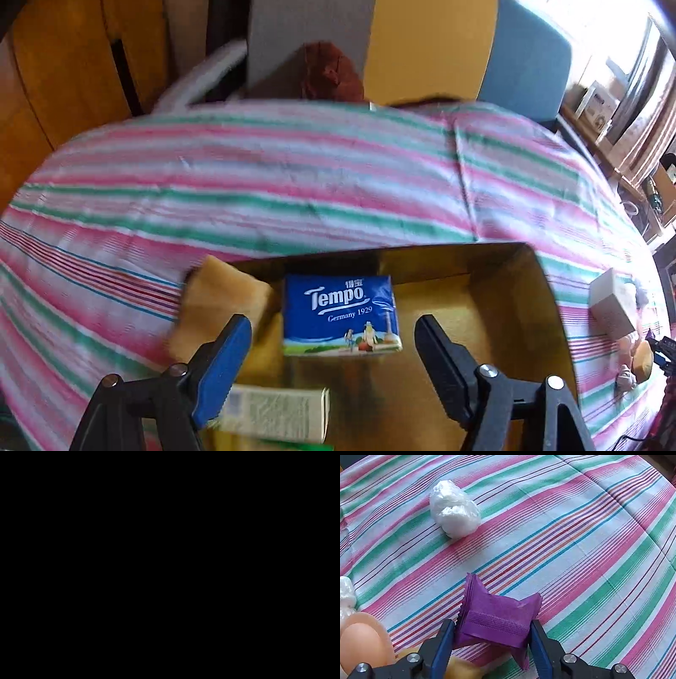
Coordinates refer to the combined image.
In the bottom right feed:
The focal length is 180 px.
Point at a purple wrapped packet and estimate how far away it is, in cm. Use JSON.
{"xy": [495, 620], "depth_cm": 10.9}
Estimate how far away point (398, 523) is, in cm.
19.6
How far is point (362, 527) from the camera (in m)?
0.21
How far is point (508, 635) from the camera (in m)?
0.11
